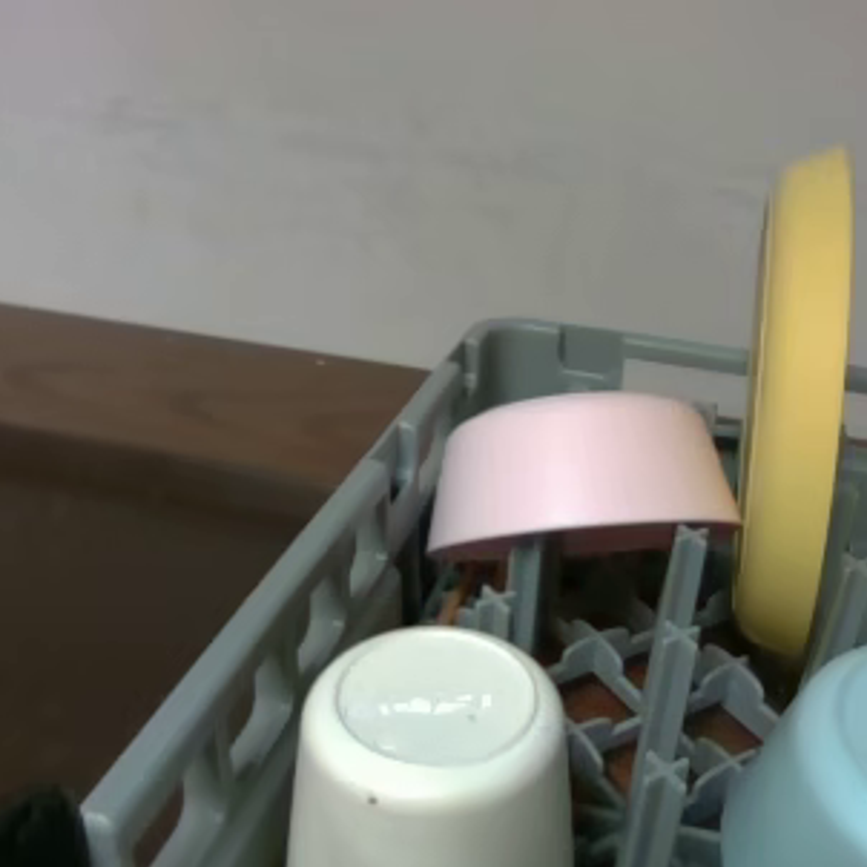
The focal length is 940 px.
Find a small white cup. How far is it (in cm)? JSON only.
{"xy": [429, 785], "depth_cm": 18.4}
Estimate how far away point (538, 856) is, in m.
0.201
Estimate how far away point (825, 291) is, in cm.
28.0
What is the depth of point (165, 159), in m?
0.605
